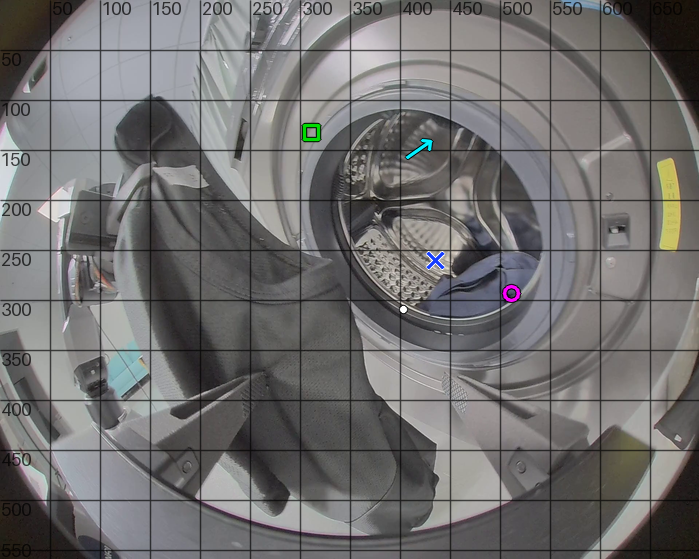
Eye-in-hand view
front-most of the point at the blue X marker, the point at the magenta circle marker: the point at the magenta circle marker
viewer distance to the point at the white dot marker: 33.5 cm
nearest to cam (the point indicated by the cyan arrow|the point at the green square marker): the point at the green square marker
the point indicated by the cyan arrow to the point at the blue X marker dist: 31.3 cm
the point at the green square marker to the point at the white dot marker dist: 30.5 cm
